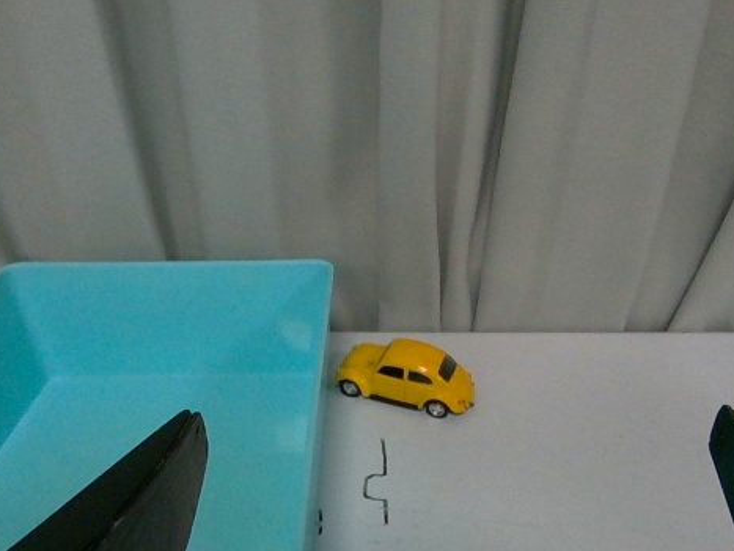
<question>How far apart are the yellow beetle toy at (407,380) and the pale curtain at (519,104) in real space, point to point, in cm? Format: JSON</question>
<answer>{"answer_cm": 21.1}</answer>
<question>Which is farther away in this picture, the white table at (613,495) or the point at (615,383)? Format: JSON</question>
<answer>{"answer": "point at (615,383)"}</answer>
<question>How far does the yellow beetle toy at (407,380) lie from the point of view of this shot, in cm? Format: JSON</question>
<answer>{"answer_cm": 46.0}</answer>
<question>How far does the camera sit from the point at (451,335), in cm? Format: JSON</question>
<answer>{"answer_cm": 55.1}</answer>
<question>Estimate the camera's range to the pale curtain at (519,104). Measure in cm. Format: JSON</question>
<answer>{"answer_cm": 43.0}</answer>
